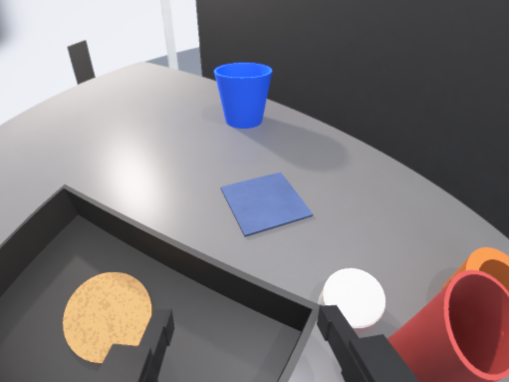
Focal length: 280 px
the coaster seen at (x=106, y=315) relative offset (hand frame)	left: 5 in, down: 1 in, forward: 2 in
hand-frame displacement to the tray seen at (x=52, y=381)	left: 6 in, down: 3 in, back: 0 in
sensor-to-tile distance	12 in
forward reach from the gripper tips to the cup seen at (x=243, y=93)	10 in
Gripper-view vertical move to the tile	up
fingertip distance (the cylinder seen at (x=355, y=297))	4 in
